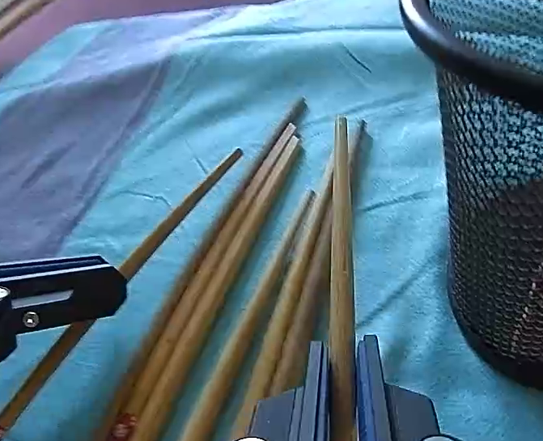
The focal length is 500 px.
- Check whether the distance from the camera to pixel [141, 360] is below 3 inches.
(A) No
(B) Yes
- (A)
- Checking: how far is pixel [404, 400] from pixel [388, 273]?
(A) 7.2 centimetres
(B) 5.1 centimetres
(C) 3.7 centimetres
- (A)
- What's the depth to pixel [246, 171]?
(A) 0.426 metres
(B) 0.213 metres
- (B)
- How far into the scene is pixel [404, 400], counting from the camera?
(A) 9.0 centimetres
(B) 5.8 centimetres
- (A)
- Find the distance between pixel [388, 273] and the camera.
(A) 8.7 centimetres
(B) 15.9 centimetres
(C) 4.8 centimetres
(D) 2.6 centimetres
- (B)
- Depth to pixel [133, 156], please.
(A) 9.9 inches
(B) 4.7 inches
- (A)
